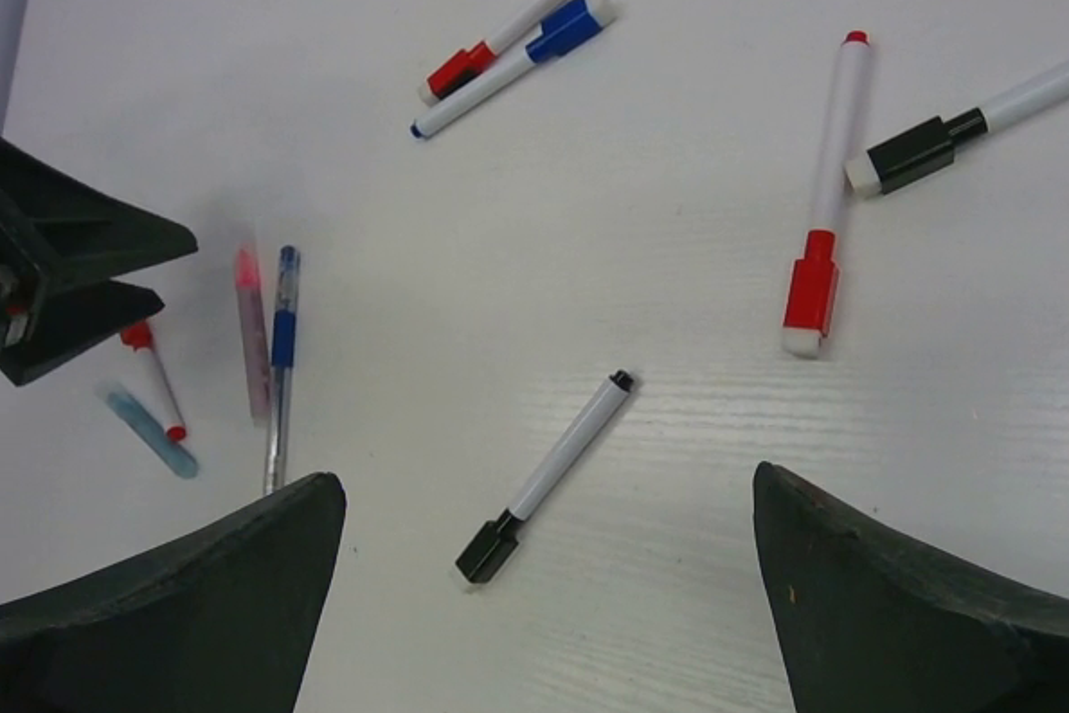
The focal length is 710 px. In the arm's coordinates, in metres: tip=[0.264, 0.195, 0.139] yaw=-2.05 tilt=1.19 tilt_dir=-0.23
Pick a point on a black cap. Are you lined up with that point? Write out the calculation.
Black cap: pixel (488, 551)
Going straight down, the gripper lands at: (731, 520)
Error right in the image ≈ -0.096 m
Error up in the image ≈ -0.008 m
Image right, in the arm's axes = (cos(yaw), sin(yaw)) = (cos(-2.05), sin(-2.05)) = (-0.461, -0.887)
Image up, in the arm's axes = (-sin(yaw), cos(yaw)) = (0.887, -0.461)
Move = error right * image right + error up * image up = -0.096 * (-0.461, -0.887) + (-0.008) * (0.887, -0.461) = (0.037, 0.089) m
Target = tip + move = (0.264, 0.195) + (0.037, 0.089) = (0.301, 0.284) m
Distance to move = sqrt(0.037^2 + 0.089^2) = 0.096 m
Lined up (within 0.02 m)? 0.096 >= 0.02, so no
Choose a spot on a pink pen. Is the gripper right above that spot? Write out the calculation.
Pink pen: pixel (249, 283)
Going straight down, the gripper lands at: (731, 520)
Error right in the image ≈ -0.263 m
Error up in the image ≈ 0.141 m
Image right, in the arm's axes = (cos(yaw), sin(yaw)) = (cos(-2.05), sin(-2.05)) = (-0.461, -0.887)
Image up, in the arm's axes = (-sin(yaw), cos(yaw)) = (0.887, -0.461)
Move = error right * image right + error up * image up = -0.263 * (-0.461, -0.887) + 0.141 * (0.887, -0.461) = (0.246, 0.168) m
Target = tip + move = (0.264, 0.195) + (0.246, 0.168) = (0.510, 0.363) m
Distance to move = sqrt(0.246^2 + 0.168^2) = 0.298 m
Lined up (within 0.02 m)? 0.298 >= 0.02, so no
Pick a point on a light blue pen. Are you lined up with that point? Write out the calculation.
Light blue pen: pixel (288, 256)
Going straight down, the gripper lands at: (731, 520)
Error right in the image ≈ -0.228 m
Error up in the image ≈ 0.149 m
Image right, in the arm's axes = (cos(yaw), sin(yaw)) = (cos(-2.05), sin(-2.05)) = (-0.461, -0.887)
Image up, in the arm's axes = (-sin(yaw), cos(yaw)) = (0.887, -0.461)
Move = error right * image right + error up * image up = -0.228 * (-0.461, -0.887) + 0.149 * (0.887, -0.461) = (0.237, 0.134) m
Target = tip + move = (0.264, 0.195) + (0.237, 0.134) = (0.501, 0.329) m
Distance to move = sqrt(0.237^2 + 0.134^2) = 0.272 m
Lined up (within 0.02 m)? 0.272 >= 0.02, so no
